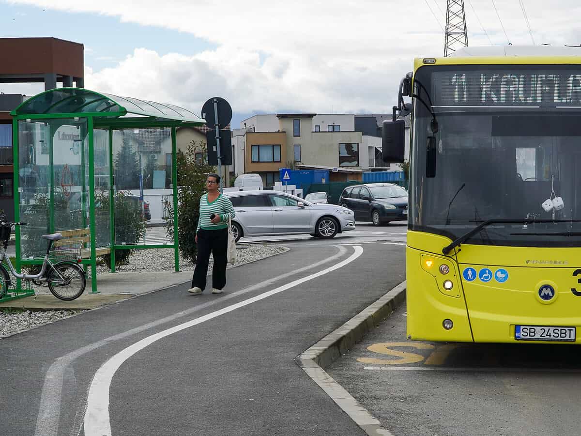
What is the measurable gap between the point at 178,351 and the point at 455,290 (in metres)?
2.82

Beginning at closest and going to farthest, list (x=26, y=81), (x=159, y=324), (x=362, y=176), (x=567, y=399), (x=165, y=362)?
(x=567, y=399), (x=165, y=362), (x=159, y=324), (x=26, y=81), (x=362, y=176)

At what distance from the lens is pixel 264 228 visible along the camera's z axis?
26.4 m

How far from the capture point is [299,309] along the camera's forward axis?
10859 mm

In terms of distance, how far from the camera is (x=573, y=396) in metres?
6.66

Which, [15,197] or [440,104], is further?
[15,197]

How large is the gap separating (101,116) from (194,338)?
16.0 ft

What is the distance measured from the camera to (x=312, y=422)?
18.7 feet

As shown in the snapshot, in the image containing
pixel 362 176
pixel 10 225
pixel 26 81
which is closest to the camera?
pixel 10 225

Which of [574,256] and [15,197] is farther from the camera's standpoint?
[15,197]

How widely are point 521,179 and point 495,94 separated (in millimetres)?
859

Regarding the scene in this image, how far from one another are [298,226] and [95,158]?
12229 mm

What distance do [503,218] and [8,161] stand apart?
46714mm

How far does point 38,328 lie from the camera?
9.79m

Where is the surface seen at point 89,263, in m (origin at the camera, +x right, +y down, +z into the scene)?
(-3.16, 0.72, 13.02)

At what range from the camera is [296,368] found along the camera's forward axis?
24.2 ft

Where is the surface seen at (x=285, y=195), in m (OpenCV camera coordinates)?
(-0.16, -0.72, 26.53)

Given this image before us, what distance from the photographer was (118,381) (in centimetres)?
700

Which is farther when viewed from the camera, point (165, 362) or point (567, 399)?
point (165, 362)

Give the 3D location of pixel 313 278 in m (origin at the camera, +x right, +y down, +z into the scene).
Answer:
(0.40, 1.06, 14.55)

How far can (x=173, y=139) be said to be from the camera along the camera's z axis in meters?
15.4

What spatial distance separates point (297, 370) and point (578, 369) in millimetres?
2712

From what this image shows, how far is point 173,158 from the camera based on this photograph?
1535 cm
